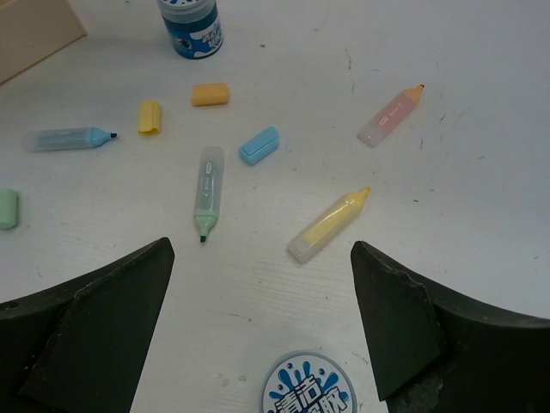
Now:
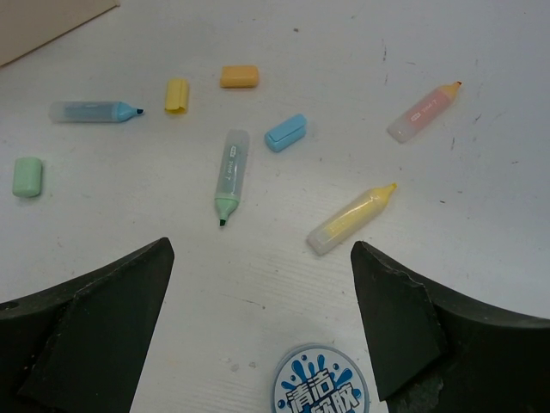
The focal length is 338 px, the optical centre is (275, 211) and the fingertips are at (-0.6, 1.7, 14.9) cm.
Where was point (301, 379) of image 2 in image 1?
[288, 388]
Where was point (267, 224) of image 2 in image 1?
[247, 236]
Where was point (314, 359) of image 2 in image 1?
[299, 366]
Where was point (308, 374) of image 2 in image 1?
[294, 382]
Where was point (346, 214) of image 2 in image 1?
[324, 220]
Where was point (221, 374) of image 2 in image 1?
[211, 391]
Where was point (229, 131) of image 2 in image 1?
[203, 148]
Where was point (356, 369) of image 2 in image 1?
[341, 372]
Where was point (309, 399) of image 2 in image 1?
[298, 407]
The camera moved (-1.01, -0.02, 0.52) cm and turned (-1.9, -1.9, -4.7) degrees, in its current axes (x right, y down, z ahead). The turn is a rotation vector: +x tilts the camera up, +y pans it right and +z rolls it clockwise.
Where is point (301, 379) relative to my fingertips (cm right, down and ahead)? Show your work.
In image 1: (288, 388)
Lens distortion: small
Without the rotation = (288, 388) rotated by (1.9, 1.9, 4.7) degrees = (285, 375)
Disparity in x = 285 - 301 = -16 px
Pixels from centre = 285 - 275 = 10 px
Depth = (focal length · move right - pixels from centre · move ahead) / disparity = (338 · (-1.01) - 10 · 0.52) / (-16) = (-341.38 - 5.2) / (-16) = -346.58 / (-16) = 21.7 cm
Right of the camera = (x - centre x) · depth / focal length = (301 - 275) · 21.7 / 338 = 1.7 cm
Down from the camera = (y - centre y) · depth / focal length = (379 - 211) · 21.7 / 338 = 10.8 cm
Offset = (right, down, depth) - fingertips = (1.7, 10.8, 21.7) - (-0.6, 1.7, 14.9) = (2.3, 9.1, 6.8) cm
Between the fingers? no
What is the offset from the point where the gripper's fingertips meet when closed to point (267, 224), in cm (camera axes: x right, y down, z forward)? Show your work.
In image 1: (247, 236)
Lens distortion: small
Without the rotation = (247, 236) rotated by (1.9, 1.9, 4.7) degrees = (257, 223)
Disparity in x = 257 - 267 = -10 px
Pixels from centre = 257 - 275 = -18 px
Depth = (focal length · move right - pixels from centre · move ahead) / disparity = (338 · (-1.01) - (-18) · 0.52) / (-10) = (-341.38 - (-9.36)) / (-10) = -332.02 / (-10) = 33.2 cm
Right of the camera = (x - centre x) · depth / focal length = (267 - 275) · 33.2 / 338 = -0.8 cm
Down from the camera = (y - centre y) · depth / focal length = (224 - 211) · 33.2 / 338 = 1.3 cm
Offset = (right, down, depth) - fingertips = (-0.8, 1.3, 33.2) - (-0.6, 1.7, 14.9) = (-0.2, -0.4, 18.3) cm
Between the fingers? no
